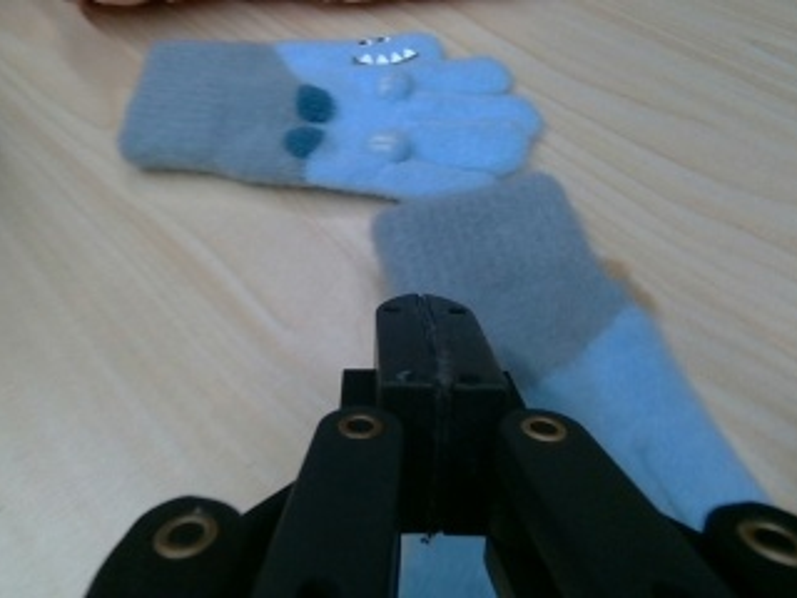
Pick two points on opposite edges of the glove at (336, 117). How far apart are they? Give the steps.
Physical span ≈ 13.6 cm
Edge pixels: (128, 117), (539, 117)
Span in pixels = 539 - 128 = 411 px
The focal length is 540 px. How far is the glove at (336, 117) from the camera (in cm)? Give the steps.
Distance = focal length · physical span / span in pixels = 540 · 13.6 / 411 = 17.9 cm
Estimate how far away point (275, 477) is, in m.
0.13
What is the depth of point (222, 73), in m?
0.18
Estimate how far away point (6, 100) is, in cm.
21.4
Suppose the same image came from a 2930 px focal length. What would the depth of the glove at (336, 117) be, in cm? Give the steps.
Distance = focal length · physical span / span in pixels = 2930 · 13.6 / 411 = 97.0 cm
